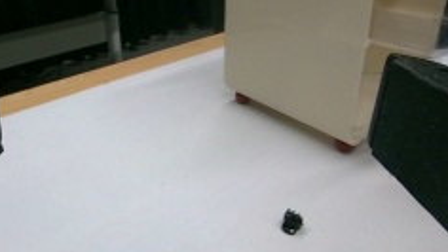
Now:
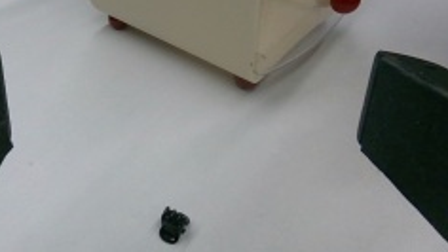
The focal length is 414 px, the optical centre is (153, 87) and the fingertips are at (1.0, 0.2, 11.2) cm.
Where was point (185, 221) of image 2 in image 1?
[301, 221]
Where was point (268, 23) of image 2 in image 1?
[365, 102]
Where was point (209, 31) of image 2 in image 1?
[319, 104]
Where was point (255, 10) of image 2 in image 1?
[355, 90]
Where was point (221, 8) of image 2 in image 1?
[330, 87]
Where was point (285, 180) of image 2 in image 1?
[375, 211]
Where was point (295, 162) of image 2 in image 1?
[382, 201]
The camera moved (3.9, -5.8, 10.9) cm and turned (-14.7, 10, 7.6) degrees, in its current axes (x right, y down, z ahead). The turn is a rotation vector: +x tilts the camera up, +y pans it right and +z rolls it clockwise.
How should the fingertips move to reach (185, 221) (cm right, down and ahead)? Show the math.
In image 1: (301, 221)
Lens distortion: small
Corrected for the turn = (301, 221) rotated by (14.7, -10, -7.6) degrees = (227, 93)
Parallax in y = 93 - 221 = -128 px
Pixels from centre = 93 - 87 = 6 px
Depth = (focal length × move down - pixels from centre × move ahead) / parallax = (414 × (-5.8) - 6 × 10.9) / (-128) = (-2401.2 - 65.4) / (-128) = -2466.6 / (-128) = 19.3 cm
Right of the camera = (x - centre x) × depth / focal length = (185 - 153) × 19.3 / 414 = 1.5 cm
Down from the camera = (y - centre y) × depth / focal length = (221 - 87) × 19.3 / 414 = 6.2 cm
Offset = (right, down, depth) - fingertips = (1.5, 6.2, 19.3) - (1.0, 0.2, 11.2) = (0.5, 6.0, 8.1) cm
Between the fingers? no
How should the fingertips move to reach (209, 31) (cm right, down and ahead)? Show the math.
In image 1: (319, 104)
Lens distortion: small
Corrected for the turn = (319, 104) rotated by (14.7, -10, -7.6) degrees = (237, -19)
Parallax in y = -19 - 31 = -50 px
Pixels from centre = -19 - 87 = -106 px
Depth = (focal length × move down - pixels from centre × move ahead) / parallax = (414 × (-5.8) - (-106) × 10.9) / (-50) = (-2401.2 - (-1155.4)) / (-50) = -1245.8 / (-50) = 24.9 cm
Right of the camera = (x - centre x) × depth / focal length = (209 - 153) × 24.9 / 414 = 3.4 cm
Down from the camera = (y - centre y) × depth / focal length = (31 - 87) × 24.9 / 414 = -3.4 cm
Offset = (right, down, depth) - fingertips = (3.4, -3.4, 24.9) - (1.0, 0.2, 11.2) = (2.4, -3.6, 13.7) cm
Between the fingers? no
